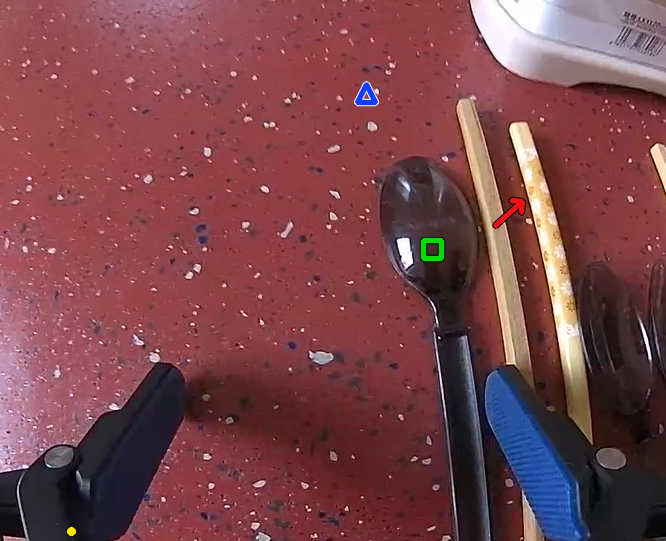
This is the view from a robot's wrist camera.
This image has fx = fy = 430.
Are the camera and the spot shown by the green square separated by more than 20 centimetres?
no
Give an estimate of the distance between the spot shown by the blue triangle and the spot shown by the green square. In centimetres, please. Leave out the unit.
7.2
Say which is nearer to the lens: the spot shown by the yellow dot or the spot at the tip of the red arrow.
spot shown by the yellow dot
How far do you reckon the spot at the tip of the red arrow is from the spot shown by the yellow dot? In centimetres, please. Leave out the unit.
15.6
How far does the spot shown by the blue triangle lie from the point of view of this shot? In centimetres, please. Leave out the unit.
15.8
